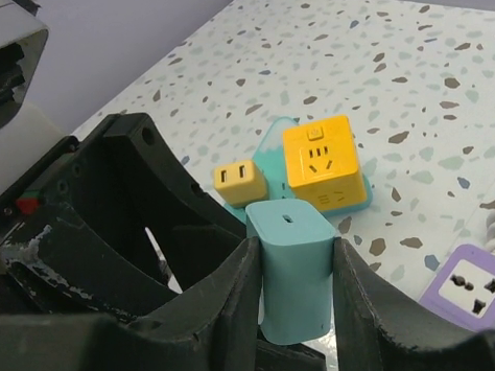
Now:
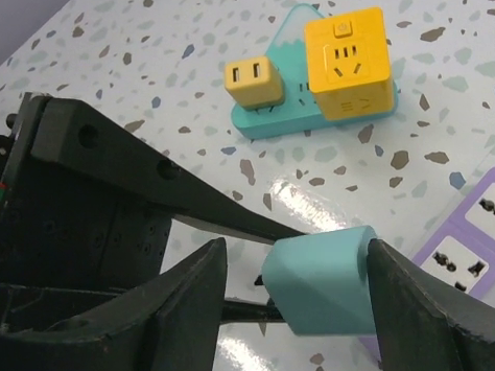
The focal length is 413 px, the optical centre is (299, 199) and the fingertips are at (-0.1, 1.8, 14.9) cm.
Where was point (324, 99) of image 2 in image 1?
[303, 194]
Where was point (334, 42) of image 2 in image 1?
[308, 144]
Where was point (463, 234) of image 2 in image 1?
[438, 309]
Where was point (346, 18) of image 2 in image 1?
[317, 124]
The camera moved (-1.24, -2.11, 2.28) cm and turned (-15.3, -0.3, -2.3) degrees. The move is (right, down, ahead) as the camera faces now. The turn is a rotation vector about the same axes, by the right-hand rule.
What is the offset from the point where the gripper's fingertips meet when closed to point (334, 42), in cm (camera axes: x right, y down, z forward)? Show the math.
Match in image 1: (308, 144)
Lens distortion: small
Corrected for the turn = (308, 144) rotated by (15.3, 0.3, 2.3) degrees = (316, 25)
Shift in x = 316 − 334 = -18 px
Pixels from centre = 316 − 299 = 17 px
Depth = (focal length × move right − pixels from centre × move ahead) / shift = (413 × (-1.24) − 17 × 2.28) / (-18) = (-512.12 − 38.76) / (-18) = -550.88 / (-18) = 30.6 cm
Right of the camera = (x − centre x) × depth / focal length = (334 − 299) × 30.6 / 413 = 2.6 cm
Down from the camera = (y − centre y) × depth / focal length = (42 − 199) × 30.6 / 413 = -11.6 cm
Offset = (right, down, depth) − fingertips = (2.6, -11.6, 30.6) − (-0.1, 1.8, 14.9) = (2.7, -13.4, 15.7) cm
If I closed now, would that point be between the fingertips? no
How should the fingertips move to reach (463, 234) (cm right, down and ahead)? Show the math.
Match in image 1: (438, 309)
Lens distortion: small
Corrected for the turn = (438, 309) rotated by (15.3, 0.3, 2.3) degrees = (433, 202)
Shift in y = 202 − 234 = -32 px
Pixels from centre = 202 − 199 = 3 px
Depth = (focal length × move down − pixels from centre × move ahead) / shift = (413 × (-2.11) − 3 × 2.28) / (-32) = (-871.43 − 6.84) / (-32) = -878.27 / (-32) = 27.4 cm
Right of the camera = (x − centre x) × depth / focal length = (463 − 299) × 27.4 / 413 = 10.9 cm
Down from the camera = (y − centre y) × depth / focal length = (234 − 199) × 27.4 / 413 = 2.3 cm
Offset = (right, down, depth) − fingertips = (10.9, 2.3, 27.4) − (-0.1, 1.8, 14.9) = (11.0, 0.5, 12.5) cm
If I closed now, would that point be between the fingertips? no
